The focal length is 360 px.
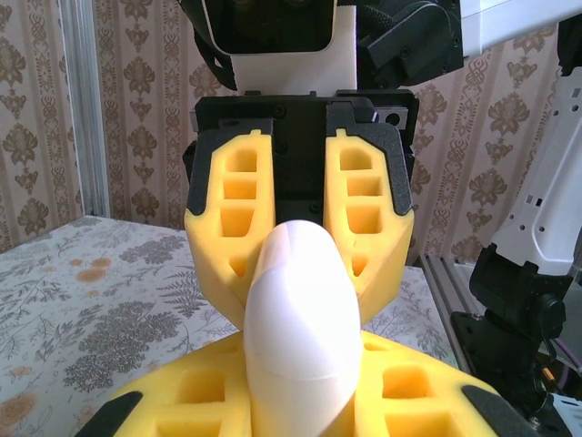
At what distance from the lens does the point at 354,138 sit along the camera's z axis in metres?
0.122

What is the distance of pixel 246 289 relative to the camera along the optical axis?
0.092 metres

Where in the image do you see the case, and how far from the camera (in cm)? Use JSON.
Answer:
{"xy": [296, 328], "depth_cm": 5.7}

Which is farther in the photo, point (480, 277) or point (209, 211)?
point (480, 277)

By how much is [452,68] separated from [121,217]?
0.793 metres

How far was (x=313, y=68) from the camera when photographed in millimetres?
140

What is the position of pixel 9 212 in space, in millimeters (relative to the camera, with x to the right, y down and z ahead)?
(-503, -11, 619)

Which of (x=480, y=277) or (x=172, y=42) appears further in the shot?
(x=172, y=42)

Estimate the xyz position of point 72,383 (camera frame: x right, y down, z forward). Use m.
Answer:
(-0.223, 0.166, 0.353)

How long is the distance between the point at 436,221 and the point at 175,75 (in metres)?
0.591

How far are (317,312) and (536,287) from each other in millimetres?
385

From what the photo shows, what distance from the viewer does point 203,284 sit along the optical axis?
0.106 meters

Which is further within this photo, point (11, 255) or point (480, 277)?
point (11, 255)

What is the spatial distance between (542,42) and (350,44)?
628mm

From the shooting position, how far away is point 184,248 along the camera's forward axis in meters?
0.654

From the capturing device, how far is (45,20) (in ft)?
2.081

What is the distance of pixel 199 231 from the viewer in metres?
0.102

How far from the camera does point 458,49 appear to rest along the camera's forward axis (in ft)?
0.744
